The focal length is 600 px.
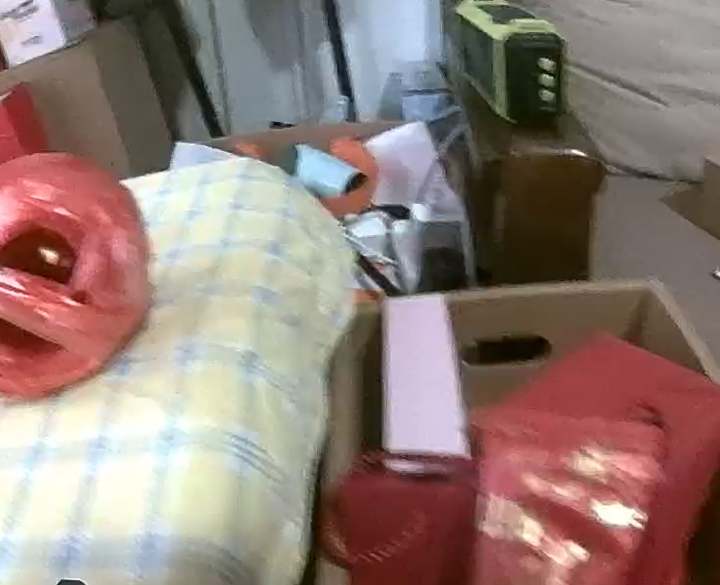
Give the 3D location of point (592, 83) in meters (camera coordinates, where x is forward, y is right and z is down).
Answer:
(0.731, 0.310, -0.291)

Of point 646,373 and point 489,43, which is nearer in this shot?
point 646,373

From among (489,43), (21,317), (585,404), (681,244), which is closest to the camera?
(21,317)

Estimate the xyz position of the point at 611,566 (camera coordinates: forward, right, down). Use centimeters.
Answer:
(19.0, 9.5, 9.4)

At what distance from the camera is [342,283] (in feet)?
1.233

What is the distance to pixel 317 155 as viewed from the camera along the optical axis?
29.81 inches

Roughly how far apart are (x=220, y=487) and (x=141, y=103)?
83.2cm

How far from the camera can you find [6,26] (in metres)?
0.688

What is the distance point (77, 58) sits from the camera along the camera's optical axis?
702 mm

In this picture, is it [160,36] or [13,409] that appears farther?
[160,36]

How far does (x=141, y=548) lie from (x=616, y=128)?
30.26 inches

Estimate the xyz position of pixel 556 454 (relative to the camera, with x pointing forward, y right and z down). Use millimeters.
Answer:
(207, 73, 56)

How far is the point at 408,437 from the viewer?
11.97 inches

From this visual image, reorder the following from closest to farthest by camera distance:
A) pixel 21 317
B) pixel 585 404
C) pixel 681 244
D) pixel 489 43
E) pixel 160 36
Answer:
pixel 21 317 → pixel 585 404 → pixel 489 43 → pixel 681 244 → pixel 160 36

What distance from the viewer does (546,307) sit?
0.421 m

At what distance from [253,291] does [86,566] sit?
0.154m

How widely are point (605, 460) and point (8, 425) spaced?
0.797 feet

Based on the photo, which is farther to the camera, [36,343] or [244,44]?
[244,44]

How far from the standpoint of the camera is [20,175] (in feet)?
0.668

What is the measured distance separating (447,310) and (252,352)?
0.198 metres

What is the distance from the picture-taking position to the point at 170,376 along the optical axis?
235mm

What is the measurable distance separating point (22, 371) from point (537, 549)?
0.217 meters

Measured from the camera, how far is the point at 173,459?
19.9cm
